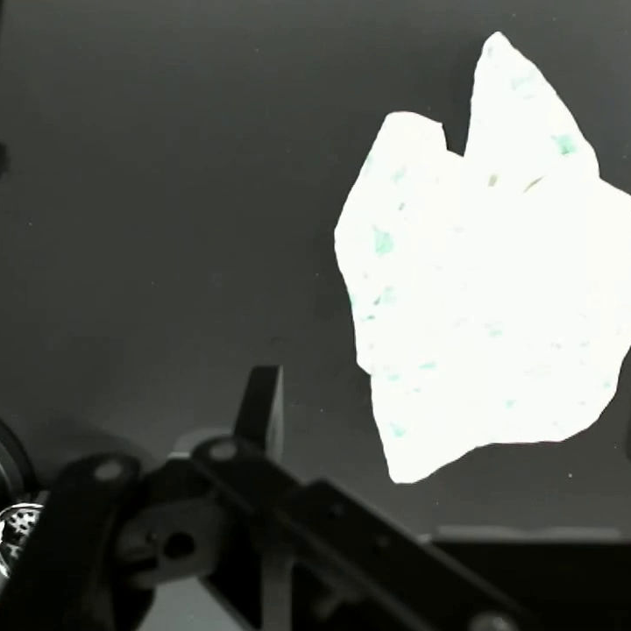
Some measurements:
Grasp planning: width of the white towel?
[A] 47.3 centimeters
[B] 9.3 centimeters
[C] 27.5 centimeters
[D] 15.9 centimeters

D

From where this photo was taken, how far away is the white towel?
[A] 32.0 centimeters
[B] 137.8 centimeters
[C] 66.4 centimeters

A

